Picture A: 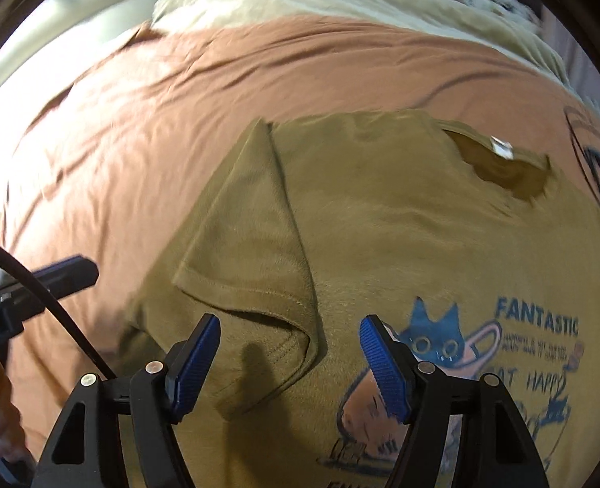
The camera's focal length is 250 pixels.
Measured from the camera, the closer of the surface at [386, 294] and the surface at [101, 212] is the surface at [386, 294].
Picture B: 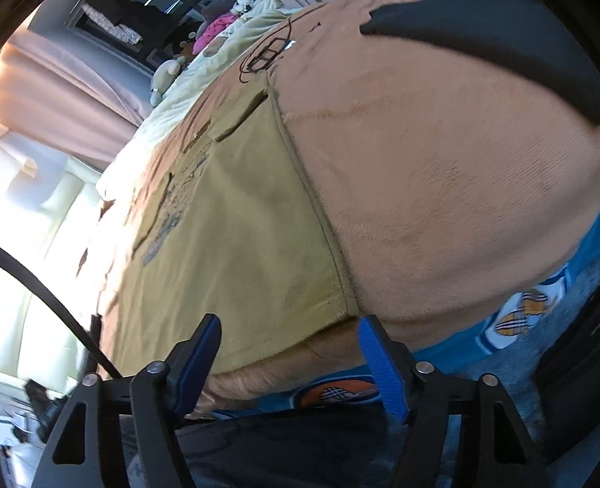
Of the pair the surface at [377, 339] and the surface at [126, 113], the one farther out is the surface at [126, 113].
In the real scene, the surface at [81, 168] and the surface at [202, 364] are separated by 211.7 cm, point to point.
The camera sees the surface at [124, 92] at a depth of 119.7 cm.
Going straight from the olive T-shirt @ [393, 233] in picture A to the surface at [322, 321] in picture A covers 7.5 cm.
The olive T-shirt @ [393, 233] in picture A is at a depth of 16.6 cm.
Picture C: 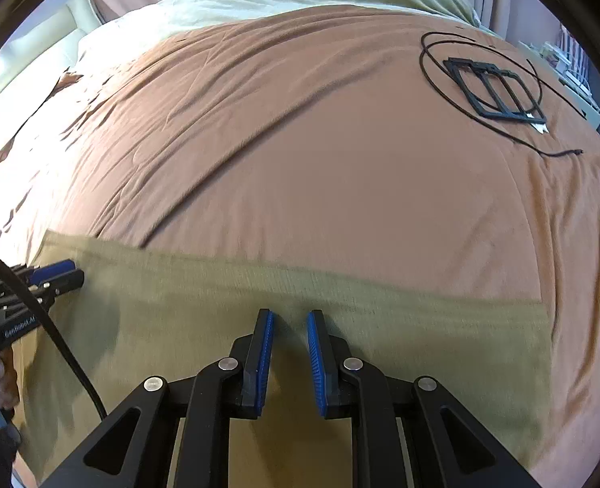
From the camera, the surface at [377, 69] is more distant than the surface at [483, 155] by 5.6 cm.
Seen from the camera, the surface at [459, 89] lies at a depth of 18.8 cm.
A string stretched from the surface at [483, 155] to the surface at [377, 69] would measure 13.6 cm.
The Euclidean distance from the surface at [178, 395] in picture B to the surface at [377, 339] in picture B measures 7.8 cm.
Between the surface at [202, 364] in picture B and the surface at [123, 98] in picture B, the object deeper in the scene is the surface at [123, 98] in picture B.
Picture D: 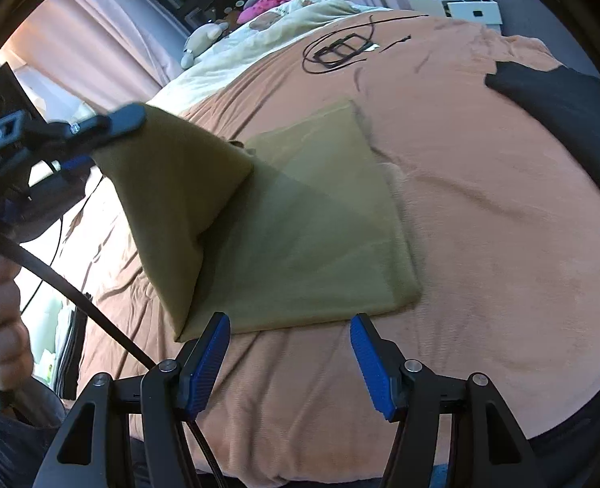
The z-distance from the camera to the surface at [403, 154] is 26.2 cm.
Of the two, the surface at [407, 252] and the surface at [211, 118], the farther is the surface at [211, 118].
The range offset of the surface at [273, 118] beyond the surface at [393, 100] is 13.1 cm.
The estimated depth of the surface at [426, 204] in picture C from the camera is 14.2 cm.
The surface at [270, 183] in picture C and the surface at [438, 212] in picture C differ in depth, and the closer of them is the surface at [438, 212] in picture C.
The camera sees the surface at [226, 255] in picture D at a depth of 31.1 cm.
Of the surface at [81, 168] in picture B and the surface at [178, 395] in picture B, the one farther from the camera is the surface at [81, 168] in picture B.
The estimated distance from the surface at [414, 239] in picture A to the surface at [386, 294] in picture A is 4.4 cm.
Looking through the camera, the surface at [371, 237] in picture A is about 16.7 cm away.
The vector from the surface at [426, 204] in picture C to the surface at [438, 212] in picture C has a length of 1.0 cm.
